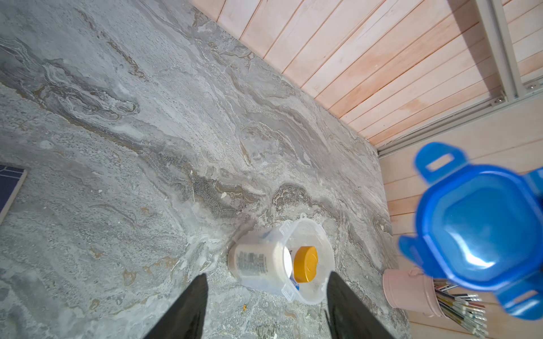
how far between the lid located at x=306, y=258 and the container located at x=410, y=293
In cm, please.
43.3 cm
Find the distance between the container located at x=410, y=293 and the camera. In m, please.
0.454 m
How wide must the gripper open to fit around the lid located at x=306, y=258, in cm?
2.7 cm
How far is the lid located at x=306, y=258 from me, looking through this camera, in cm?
20.4 cm
